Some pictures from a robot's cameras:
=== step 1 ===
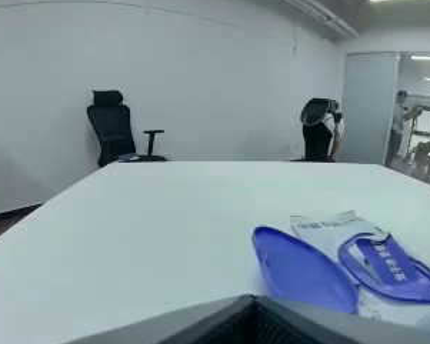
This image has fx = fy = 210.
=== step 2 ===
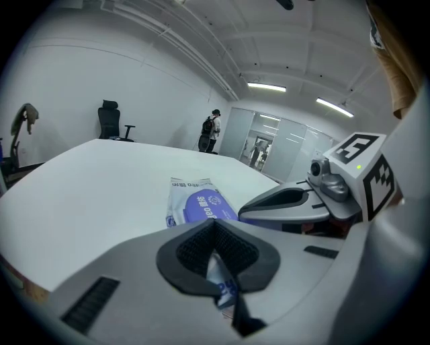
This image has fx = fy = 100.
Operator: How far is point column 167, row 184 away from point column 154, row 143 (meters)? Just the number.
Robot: 2.70
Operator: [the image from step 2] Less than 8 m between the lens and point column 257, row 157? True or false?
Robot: True
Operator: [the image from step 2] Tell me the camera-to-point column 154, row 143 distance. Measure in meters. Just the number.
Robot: 2.39
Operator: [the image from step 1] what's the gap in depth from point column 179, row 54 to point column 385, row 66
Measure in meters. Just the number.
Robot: 0.64
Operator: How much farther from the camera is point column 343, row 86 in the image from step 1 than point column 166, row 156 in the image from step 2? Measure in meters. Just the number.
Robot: 3.43
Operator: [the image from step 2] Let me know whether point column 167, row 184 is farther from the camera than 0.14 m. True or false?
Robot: True
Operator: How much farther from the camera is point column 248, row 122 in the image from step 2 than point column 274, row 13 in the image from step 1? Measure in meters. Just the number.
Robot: 0.97
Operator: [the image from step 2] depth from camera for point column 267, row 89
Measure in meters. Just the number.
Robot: 3.21
